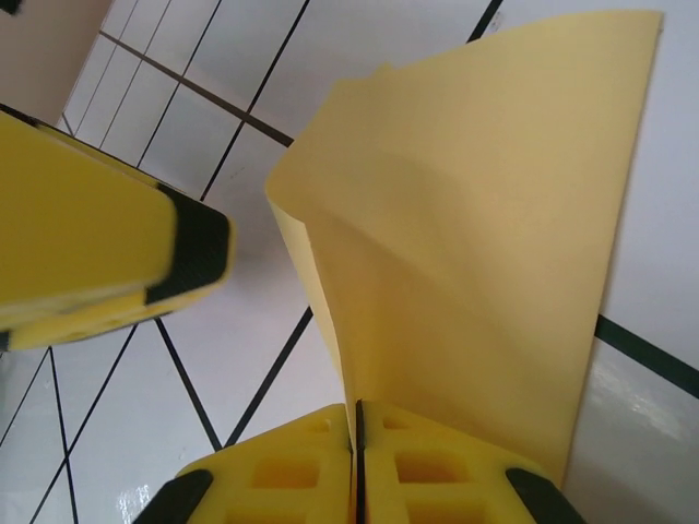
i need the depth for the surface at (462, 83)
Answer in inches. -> I'd say 4.6 inches.
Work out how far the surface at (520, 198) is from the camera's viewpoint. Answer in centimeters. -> The depth is 9.7 centimeters.
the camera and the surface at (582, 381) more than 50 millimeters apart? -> yep
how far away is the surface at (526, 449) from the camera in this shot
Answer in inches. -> 3.3 inches.
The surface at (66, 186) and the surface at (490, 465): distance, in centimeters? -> About 7.4 centimeters, straight-line.
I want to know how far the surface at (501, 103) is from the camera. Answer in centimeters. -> Somewhere near 10.6 centimeters.
